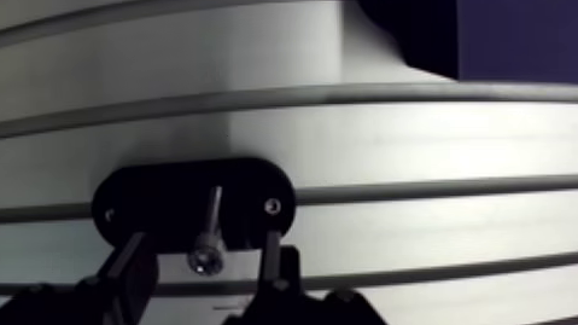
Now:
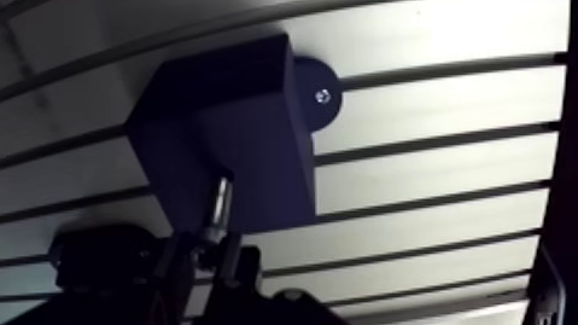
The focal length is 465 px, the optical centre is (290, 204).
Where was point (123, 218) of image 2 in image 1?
[252, 144]
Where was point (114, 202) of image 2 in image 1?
[250, 110]
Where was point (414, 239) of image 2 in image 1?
out of view
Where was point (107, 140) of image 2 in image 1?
[285, 2]
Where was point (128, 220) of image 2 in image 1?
[258, 150]
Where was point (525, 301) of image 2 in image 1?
out of view
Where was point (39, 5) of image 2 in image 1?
out of view
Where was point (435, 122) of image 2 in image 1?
out of view
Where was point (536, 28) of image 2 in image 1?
out of view
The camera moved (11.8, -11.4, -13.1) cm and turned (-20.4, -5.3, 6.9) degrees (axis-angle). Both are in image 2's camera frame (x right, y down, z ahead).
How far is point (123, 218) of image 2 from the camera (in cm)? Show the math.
Same point in image 1: (252, 144)
Lens distortion: too large to triangulate
Depth: about 33.1 cm
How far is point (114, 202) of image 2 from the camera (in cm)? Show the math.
Same point in image 1: (250, 110)
Lens distortion: too large to triangulate
Depth: about 31.9 cm
